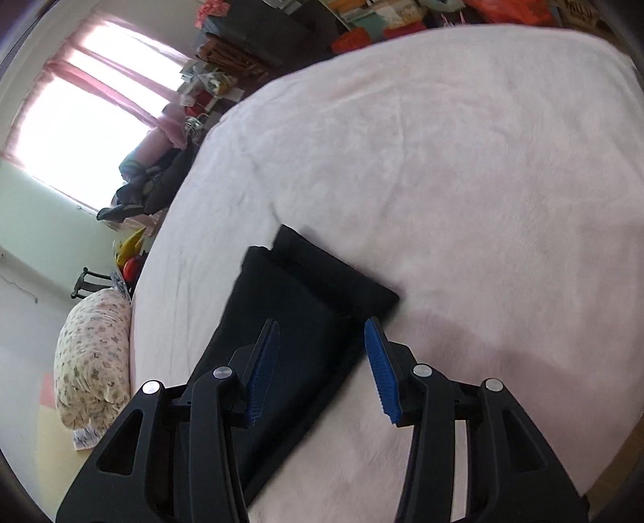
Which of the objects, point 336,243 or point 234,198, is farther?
point 234,198

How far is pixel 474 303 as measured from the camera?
0.101m

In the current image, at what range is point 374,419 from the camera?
0.373ft

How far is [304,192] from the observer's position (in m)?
0.220

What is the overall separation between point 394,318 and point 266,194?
201 mm

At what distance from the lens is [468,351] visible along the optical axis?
9.6 cm

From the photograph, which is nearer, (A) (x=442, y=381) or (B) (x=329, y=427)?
(A) (x=442, y=381)

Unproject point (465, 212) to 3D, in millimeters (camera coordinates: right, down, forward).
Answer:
(77, -27, 118)

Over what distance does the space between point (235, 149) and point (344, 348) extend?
398 millimetres

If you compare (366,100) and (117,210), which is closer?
(366,100)

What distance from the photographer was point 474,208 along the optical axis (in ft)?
0.376

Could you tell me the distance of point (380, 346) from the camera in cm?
9.5

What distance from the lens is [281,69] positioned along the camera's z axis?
44.50 inches

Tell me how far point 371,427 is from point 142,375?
610 mm

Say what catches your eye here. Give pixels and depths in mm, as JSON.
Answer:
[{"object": "pink bed", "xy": [483, 168], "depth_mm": 115}]

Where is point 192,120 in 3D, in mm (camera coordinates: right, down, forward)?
(-949, -1040, 1414)

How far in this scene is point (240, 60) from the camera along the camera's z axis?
3.467ft

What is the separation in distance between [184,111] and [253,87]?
616 mm
